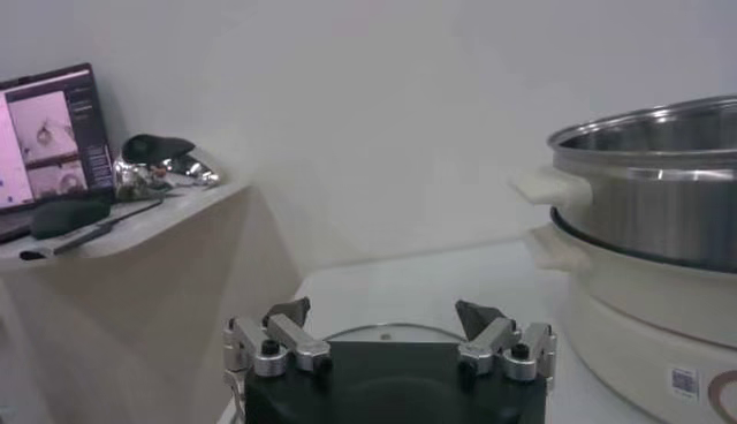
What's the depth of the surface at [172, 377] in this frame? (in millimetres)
The depth is 888 mm.
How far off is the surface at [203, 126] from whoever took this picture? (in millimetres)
The surface at [203, 126] sits about 717 mm away.
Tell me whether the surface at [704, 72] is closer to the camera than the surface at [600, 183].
no
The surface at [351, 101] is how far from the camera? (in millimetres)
That's 674 mm.
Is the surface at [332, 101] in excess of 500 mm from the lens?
yes
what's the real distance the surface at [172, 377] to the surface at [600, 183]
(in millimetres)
Best guess: 974 mm.
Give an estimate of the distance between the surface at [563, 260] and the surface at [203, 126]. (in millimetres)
approx 658 mm
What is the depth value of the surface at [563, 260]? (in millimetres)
Estimated at 320 mm.
